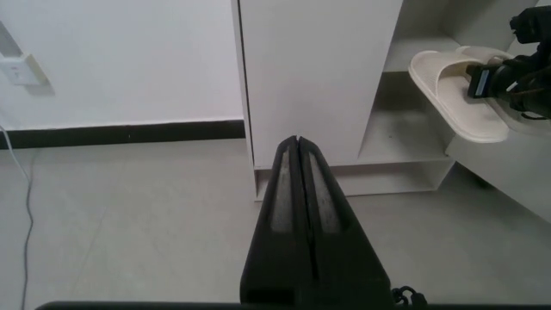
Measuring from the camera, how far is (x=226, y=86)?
28.91 inches

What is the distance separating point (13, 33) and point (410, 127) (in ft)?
3.085

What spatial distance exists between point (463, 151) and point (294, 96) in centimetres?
39.8

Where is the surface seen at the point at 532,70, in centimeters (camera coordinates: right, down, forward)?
(29.2, -9.8, 30.8)

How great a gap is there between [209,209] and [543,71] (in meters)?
0.644

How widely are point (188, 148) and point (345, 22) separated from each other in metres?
0.567

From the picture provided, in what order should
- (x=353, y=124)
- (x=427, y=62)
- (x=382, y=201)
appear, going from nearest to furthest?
(x=427, y=62)
(x=353, y=124)
(x=382, y=201)

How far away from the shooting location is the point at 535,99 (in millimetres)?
299

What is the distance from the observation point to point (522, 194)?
1.725 feet

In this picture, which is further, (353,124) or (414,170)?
(414,170)

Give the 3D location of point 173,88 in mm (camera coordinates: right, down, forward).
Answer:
(-257, -180, 726)

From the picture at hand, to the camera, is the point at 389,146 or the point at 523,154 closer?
the point at 523,154

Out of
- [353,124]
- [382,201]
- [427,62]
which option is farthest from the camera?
[382,201]

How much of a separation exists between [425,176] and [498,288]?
29.3 cm

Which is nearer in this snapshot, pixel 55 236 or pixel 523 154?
pixel 523 154

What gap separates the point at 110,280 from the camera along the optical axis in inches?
23.33

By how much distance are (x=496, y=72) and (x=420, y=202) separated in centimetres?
46.1

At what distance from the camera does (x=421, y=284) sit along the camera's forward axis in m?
0.592

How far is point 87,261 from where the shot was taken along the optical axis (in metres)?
0.617

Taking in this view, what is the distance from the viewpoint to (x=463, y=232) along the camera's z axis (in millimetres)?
676

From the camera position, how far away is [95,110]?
75.4cm

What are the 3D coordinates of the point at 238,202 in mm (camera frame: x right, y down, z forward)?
(-86, 115, 713)

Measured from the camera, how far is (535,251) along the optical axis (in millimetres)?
643
